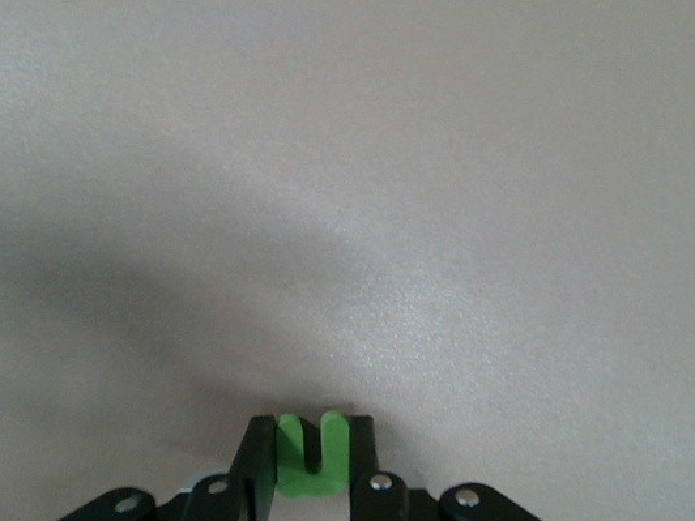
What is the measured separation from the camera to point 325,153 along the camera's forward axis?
167mm

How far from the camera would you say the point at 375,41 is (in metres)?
0.171

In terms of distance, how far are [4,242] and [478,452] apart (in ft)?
0.540

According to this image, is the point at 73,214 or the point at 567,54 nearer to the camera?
the point at 73,214

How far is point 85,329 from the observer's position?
15.4cm

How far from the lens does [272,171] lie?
164 millimetres

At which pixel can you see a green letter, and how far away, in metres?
[312,481], 0.148 metres

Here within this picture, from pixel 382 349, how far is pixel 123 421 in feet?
0.274

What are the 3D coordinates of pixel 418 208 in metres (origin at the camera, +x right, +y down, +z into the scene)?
(0.024, -0.018, 0.170)

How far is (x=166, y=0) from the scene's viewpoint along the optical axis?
0.162m

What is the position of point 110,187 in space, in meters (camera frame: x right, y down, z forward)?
(-0.074, -0.023, 0.157)

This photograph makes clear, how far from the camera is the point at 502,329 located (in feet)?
0.564

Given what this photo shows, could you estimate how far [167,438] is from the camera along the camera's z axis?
0.511 ft

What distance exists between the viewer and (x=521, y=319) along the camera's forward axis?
17.3 cm

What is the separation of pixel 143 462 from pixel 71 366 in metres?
0.037

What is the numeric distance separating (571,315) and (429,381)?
5.6cm

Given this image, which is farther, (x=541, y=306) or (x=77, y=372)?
(x=541, y=306)

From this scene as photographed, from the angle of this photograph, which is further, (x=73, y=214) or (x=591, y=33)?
(x=591, y=33)
